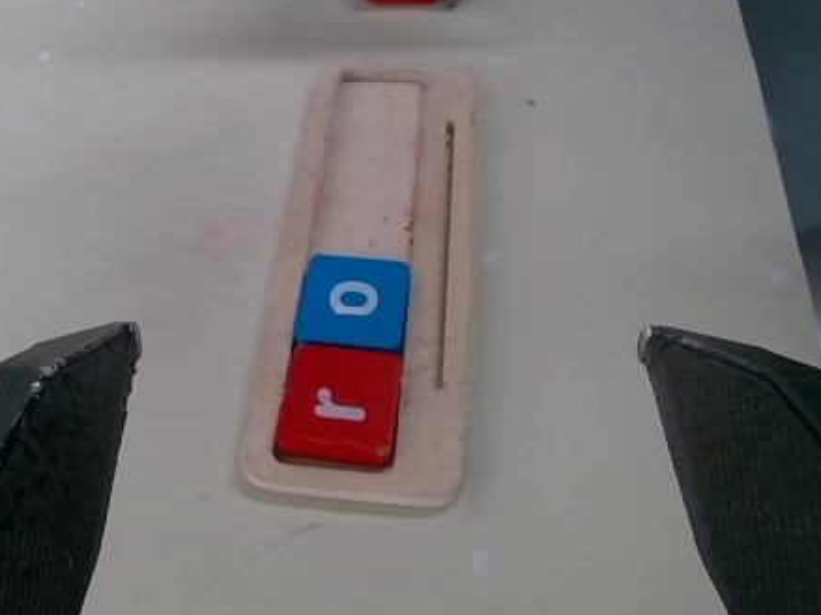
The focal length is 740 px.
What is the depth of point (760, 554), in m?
0.075
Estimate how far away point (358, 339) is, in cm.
20.7
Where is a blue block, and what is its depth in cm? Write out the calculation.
Location: (354, 296)
Edge pixels: (299, 297), (407, 307)
Span in the image = √((407 - 299)² + (307 - 297)²) = 108 px
Physical span ≈ 3.2 cm
Distance from the camera = focal length · physical span / span in the image = 740 · 3.2 / 108 = 21.9 cm
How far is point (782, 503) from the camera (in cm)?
7.2
